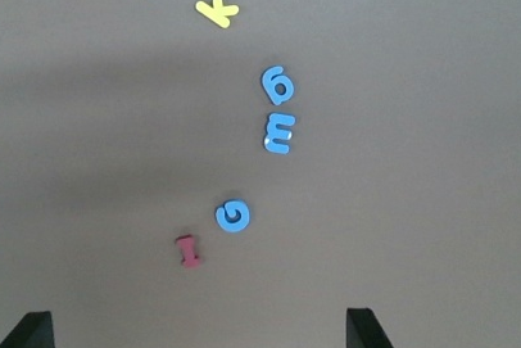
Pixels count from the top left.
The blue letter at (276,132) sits 0.460 metres from the camera.
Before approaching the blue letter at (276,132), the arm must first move 0.054 metres to the right and 0.030 metres up.
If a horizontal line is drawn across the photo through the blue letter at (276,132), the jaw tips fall below it.
